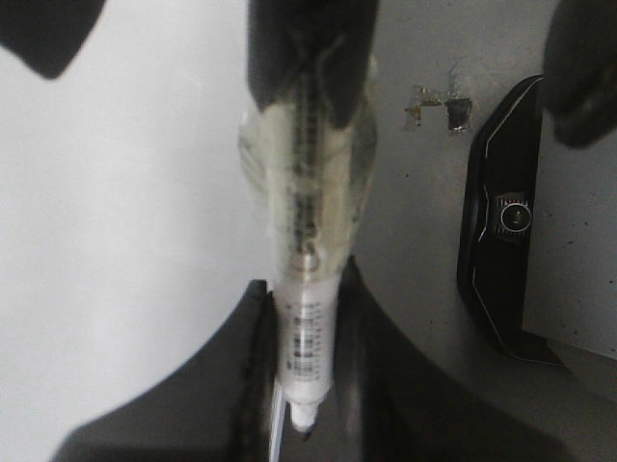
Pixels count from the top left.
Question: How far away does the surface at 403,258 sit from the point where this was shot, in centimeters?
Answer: ~100.9 cm

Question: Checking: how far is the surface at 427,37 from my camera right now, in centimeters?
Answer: ~99.8 cm

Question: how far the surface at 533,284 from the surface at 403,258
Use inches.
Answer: ~11.4 in

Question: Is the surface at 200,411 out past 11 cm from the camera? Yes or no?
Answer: No

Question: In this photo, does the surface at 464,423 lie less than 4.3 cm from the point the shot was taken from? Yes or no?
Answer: No

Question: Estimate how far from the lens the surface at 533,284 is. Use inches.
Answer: ~30.2 in

